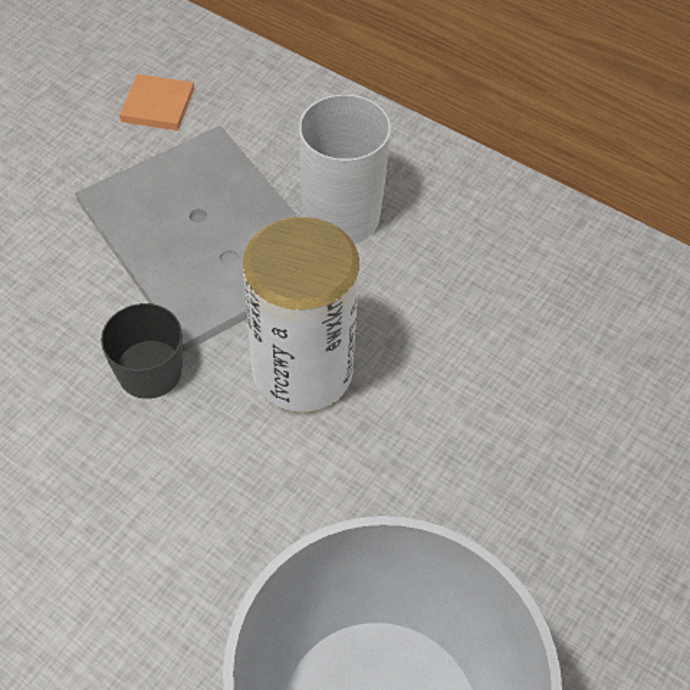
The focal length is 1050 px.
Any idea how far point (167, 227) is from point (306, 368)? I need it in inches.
7
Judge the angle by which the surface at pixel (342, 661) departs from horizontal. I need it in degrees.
0
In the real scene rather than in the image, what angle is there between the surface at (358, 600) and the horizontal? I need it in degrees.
71
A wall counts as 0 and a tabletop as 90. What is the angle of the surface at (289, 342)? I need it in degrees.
0
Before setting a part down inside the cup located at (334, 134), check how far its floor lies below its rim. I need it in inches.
3
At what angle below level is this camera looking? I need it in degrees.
57
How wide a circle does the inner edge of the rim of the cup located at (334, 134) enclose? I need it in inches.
2
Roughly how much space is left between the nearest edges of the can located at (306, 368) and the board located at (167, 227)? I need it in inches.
1
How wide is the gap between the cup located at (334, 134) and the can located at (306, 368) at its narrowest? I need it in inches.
3
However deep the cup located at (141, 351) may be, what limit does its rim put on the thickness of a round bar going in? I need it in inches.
2
